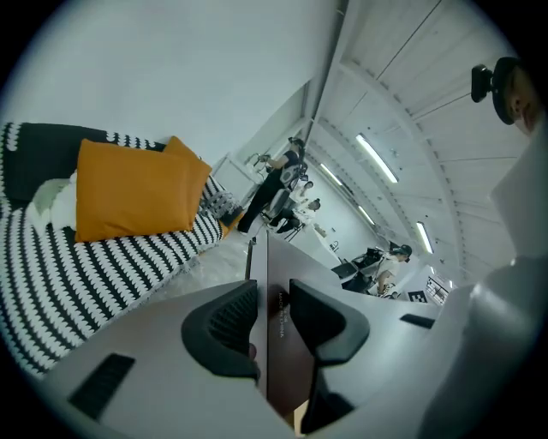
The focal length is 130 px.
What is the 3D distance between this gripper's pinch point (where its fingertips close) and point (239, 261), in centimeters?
146.5

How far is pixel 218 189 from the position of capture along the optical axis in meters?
1.083

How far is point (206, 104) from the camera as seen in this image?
71.7 cm

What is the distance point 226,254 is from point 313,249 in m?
2.473

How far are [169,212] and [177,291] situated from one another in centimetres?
61.5

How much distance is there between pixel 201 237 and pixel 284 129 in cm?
324.5

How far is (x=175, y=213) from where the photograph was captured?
1.833 feet

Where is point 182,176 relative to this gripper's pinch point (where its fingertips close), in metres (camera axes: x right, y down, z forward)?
(-0.486, -0.268, 0.480)

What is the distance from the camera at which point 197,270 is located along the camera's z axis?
962 millimetres

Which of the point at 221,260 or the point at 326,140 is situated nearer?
the point at 221,260

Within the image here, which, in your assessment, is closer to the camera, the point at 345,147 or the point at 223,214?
the point at 223,214

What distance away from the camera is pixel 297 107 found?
2334 millimetres

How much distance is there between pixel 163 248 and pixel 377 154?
3.228 metres

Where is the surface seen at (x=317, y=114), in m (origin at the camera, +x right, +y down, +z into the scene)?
(1.101, -2.534, 2.626)

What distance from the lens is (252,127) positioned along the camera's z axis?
4.815ft

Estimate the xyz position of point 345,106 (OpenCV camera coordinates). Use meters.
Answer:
(1.478, -2.236, 1.949)

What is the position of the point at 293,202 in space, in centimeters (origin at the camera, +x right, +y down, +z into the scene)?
(62.1, -41.8, 388.7)

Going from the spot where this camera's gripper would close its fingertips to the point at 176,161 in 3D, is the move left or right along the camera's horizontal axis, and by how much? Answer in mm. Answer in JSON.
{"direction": "left", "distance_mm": 514}

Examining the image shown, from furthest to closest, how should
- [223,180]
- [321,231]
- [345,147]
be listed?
1. [321,231]
2. [345,147]
3. [223,180]

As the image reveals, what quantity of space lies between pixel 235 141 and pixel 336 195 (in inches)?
196.69

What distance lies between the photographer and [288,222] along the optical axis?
9.474ft

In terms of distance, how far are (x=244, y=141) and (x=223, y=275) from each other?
5.471 feet

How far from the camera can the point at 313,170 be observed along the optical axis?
17.290 ft

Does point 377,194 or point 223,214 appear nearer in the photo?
point 223,214

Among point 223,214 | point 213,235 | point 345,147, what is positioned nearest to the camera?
point 213,235

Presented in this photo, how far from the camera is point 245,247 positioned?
1.728m

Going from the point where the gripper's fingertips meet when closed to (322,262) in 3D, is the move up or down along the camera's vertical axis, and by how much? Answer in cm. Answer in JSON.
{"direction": "down", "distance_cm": 115.9}
